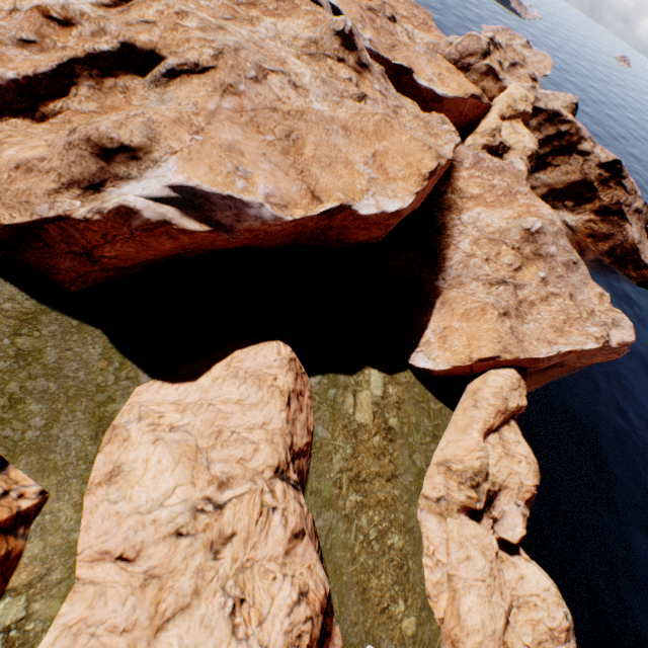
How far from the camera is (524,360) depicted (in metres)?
26.0

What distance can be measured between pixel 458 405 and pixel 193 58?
2956 centimetres

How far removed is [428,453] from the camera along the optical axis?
23.7m

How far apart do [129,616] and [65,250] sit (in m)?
14.4

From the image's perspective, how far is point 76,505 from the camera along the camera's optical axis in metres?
12.3

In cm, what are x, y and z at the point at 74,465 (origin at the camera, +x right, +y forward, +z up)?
(-994, 1290, -562)

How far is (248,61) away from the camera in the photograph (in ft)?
70.7

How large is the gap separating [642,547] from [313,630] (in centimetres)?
3313

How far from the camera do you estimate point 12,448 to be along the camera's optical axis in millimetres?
12203

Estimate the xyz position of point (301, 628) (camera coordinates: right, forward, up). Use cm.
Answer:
(-81, 1147, -1077)

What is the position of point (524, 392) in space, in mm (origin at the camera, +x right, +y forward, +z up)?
(16138, 26016, -5488)

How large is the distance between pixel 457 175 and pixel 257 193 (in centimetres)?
3102

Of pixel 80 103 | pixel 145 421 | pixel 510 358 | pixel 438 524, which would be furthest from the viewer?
pixel 510 358

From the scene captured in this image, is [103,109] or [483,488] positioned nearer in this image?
[103,109]

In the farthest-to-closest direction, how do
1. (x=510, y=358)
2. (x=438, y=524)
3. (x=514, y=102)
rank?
(x=514, y=102)
(x=510, y=358)
(x=438, y=524)

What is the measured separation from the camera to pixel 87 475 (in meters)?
13.0

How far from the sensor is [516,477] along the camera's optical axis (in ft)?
74.8

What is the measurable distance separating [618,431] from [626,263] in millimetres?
33440

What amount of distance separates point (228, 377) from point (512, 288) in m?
27.4

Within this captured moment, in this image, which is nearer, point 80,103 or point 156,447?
point 156,447

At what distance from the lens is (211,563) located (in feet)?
38.0

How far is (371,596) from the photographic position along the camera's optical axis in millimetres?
16625
